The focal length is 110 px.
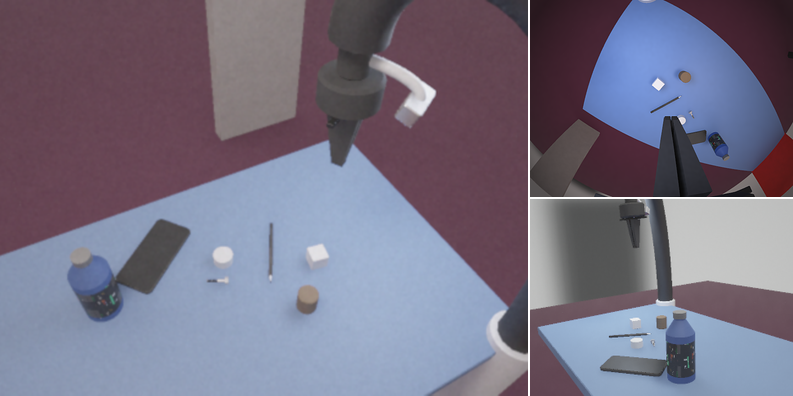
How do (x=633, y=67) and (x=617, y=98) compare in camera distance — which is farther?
(x=617, y=98)

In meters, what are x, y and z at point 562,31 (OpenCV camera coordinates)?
(-1.452, -0.993, 0.904)

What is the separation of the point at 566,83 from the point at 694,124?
175.6 cm

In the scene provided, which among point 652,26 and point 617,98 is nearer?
point 652,26

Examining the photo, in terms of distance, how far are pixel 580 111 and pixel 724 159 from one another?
179.5cm

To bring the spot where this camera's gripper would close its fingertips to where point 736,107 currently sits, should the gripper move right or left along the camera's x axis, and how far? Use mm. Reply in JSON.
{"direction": "right", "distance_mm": 351}

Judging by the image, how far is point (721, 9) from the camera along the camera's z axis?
907 mm

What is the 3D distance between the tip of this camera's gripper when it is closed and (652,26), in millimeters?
345

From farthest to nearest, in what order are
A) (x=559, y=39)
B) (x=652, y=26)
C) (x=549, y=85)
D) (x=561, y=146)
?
(x=549, y=85) > (x=559, y=39) > (x=561, y=146) > (x=652, y=26)

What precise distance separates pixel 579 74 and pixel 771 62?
9.917 ft

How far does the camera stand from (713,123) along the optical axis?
1.521 feet

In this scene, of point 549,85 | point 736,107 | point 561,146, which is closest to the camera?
point 736,107

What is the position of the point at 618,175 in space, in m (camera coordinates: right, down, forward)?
(-0.973, 1.720, 1.895)

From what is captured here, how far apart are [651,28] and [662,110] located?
0.315 m

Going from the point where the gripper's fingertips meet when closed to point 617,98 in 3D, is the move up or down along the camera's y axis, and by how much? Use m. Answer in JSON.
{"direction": "up", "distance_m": 0.027}

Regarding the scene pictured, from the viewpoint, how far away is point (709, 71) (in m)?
0.383

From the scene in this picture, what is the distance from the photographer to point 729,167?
0.624 m

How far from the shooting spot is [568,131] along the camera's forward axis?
3.544ft

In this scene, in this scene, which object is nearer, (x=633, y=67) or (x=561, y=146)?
(x=633, y=67)

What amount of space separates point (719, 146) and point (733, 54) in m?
0.392

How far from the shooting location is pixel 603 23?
960 mm

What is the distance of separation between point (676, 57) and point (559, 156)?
4.922 feet

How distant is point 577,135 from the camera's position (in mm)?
1138

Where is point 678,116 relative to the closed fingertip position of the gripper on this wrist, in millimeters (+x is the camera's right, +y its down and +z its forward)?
(58, 44, 309)

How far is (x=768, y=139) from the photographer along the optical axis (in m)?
0.567

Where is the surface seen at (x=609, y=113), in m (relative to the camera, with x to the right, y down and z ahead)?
(-0.223, 0.067, 0.433)

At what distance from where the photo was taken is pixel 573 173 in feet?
2.288
